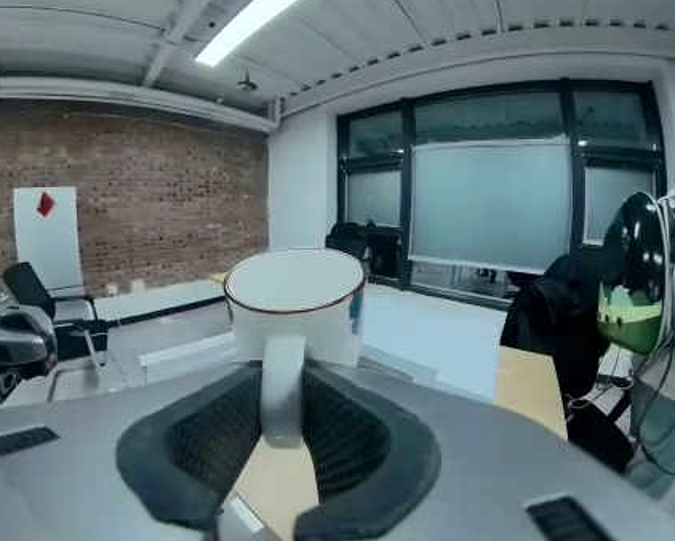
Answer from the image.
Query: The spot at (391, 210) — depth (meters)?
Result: 2.96 meters
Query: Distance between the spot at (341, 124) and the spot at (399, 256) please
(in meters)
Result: 1.94 meters
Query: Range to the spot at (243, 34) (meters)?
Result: 1.12 meters
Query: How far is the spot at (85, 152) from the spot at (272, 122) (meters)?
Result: 2.44 meters
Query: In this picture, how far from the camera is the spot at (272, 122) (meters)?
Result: 2.97 meters
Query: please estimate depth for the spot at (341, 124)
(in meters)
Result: 3.01 meters
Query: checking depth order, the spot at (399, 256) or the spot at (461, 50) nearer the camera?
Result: The spot at (461, 50)
